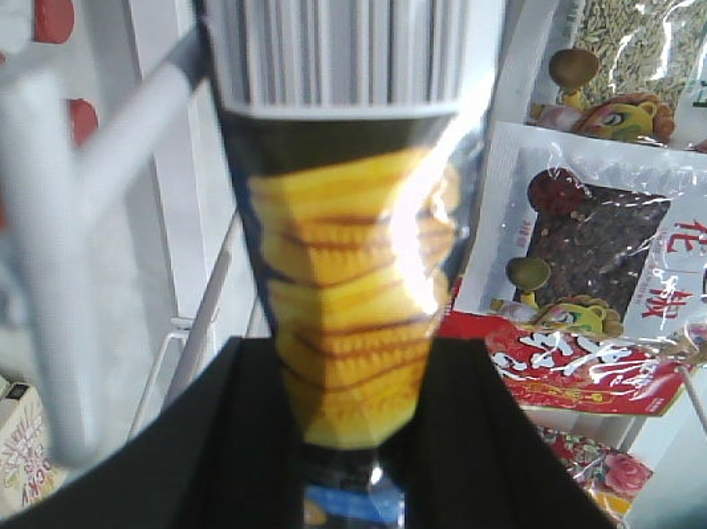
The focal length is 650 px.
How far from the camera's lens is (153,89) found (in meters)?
0.10

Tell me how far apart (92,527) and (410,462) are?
0.148 feet

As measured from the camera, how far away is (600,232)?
35.0 centimetres

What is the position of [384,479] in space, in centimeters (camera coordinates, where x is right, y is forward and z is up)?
(0.5, 10.0, -3.2)

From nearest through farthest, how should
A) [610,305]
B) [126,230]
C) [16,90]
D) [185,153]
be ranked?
[16,90] → [610,305] → [185,153] → [126,230]

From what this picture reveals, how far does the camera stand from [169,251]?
501 mm

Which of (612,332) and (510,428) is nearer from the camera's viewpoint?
(510,428)

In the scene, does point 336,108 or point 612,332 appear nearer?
point 336,108

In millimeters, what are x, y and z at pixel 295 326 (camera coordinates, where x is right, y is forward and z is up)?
(-8, 87, -8)

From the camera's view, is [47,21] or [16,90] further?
[47,21]

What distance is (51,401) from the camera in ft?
0.27

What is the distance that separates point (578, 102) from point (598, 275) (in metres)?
0.10

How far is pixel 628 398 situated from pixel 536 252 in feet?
0.74

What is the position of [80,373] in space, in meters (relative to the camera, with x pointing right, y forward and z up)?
(-0.034, 0.082, -0.013)

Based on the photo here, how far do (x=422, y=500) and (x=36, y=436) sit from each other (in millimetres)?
719

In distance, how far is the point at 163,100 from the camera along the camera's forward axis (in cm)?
10.0

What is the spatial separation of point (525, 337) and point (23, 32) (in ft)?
1.29

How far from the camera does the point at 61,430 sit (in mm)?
84

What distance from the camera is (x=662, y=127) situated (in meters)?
0.34

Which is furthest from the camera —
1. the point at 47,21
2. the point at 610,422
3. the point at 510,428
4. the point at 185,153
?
the point at 610,422

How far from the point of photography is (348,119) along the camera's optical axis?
7.2 centimetres

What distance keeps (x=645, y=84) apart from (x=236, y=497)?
31.6 centimetres

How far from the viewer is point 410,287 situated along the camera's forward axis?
84 mm
